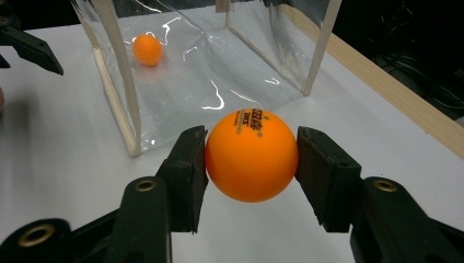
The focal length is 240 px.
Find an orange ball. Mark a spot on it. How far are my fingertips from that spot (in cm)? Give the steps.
Where the fingertips would meet: pixel (250, 145), depth ≈ 11.2 cm
Orange ball: pixel (147, 47), depth ≈ 31.5 cm
Forward = object depth - fingertip depth = 31.5 - 11.2 = 20.3 cm
Right of the fingertips ≈ -12.1 cm
Down from the fingertips ≈ -11.7 cm
Total distance = sqrt(forward^2 + right^2 + down^2) = sqrt(20.3^2 + (-12.1)^2 + (-11.7)^2) = 26.4 cm
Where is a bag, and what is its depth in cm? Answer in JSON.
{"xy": [244, 46], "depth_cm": 39.1}
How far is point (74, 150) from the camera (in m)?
0.241
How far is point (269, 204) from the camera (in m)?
0.228
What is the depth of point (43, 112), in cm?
26.6
